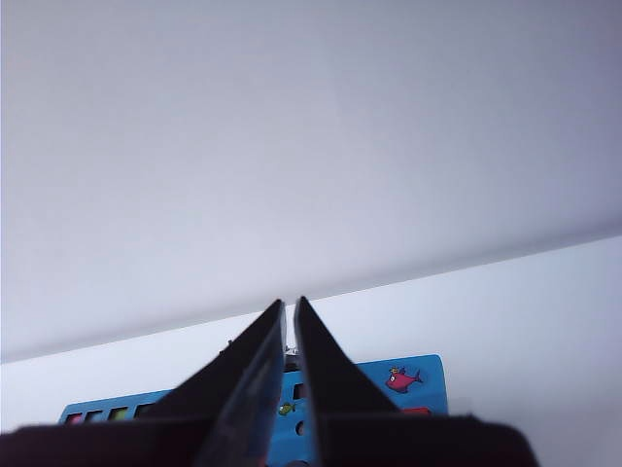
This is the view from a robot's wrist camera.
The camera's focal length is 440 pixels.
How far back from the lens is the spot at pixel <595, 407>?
0.369 m
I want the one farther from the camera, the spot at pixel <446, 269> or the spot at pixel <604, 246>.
the spot at pixel <446, 269>
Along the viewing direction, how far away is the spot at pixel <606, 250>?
0.552 m
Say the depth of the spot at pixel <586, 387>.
0.389 m
